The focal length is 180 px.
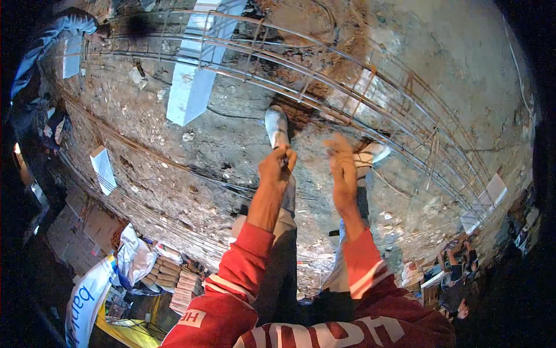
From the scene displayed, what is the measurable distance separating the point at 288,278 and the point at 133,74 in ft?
4.373

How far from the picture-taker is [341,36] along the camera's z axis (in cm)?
54.7

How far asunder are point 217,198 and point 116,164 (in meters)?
1.326

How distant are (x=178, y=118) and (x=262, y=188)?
0.544 m

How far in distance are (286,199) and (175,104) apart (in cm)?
59.8

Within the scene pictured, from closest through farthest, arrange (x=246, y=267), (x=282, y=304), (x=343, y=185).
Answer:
(x=246, y=267), (x=343, y=185), (x=282, y=304)

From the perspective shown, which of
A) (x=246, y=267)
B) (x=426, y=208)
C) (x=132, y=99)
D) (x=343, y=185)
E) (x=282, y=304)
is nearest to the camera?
(x=246, y=267)

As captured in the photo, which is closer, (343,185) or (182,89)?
(343,185)

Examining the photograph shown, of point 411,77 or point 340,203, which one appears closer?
point 340,203

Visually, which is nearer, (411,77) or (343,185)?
(343,185)

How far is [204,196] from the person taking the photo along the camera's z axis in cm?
132.2

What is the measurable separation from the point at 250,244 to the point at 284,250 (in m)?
0.213

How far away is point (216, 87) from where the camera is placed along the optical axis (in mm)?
755

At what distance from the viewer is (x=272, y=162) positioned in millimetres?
392

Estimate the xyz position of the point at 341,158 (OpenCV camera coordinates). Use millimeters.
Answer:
(130, -15, 329)

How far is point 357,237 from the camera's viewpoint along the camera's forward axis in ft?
1.092

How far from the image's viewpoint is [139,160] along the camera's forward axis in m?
1.227

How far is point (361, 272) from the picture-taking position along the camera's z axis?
1.047 ft

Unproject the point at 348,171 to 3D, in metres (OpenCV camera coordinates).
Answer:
(0.146, 0.009, 0.330)

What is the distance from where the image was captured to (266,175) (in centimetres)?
38.2

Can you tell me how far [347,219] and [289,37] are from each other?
679 mm

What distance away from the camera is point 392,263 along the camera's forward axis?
1410mm

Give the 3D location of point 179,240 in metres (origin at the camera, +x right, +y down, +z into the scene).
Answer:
(-1.344, 1.044, 2.106)
